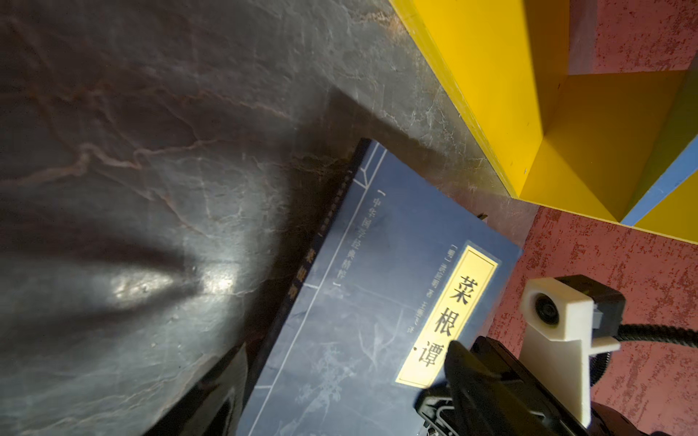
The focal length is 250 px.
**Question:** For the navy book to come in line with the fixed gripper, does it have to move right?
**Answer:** No.

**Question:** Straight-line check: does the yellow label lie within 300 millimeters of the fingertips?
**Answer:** Yes.

